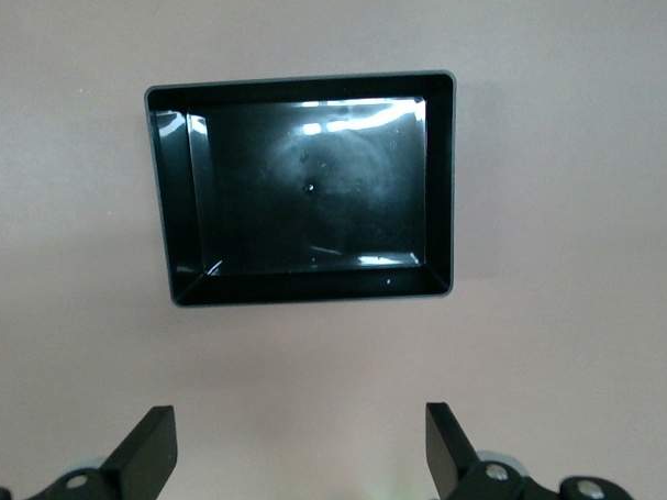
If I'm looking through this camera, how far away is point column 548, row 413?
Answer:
Approximately 615mm.
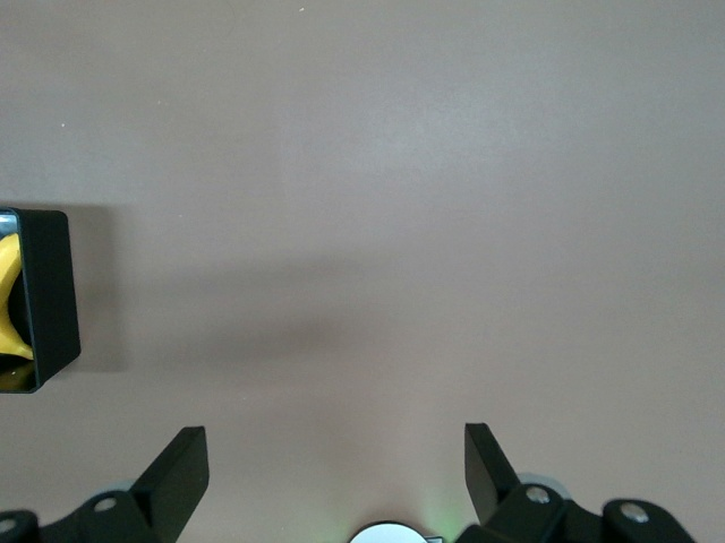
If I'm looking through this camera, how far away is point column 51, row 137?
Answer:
Approximately 602mm.
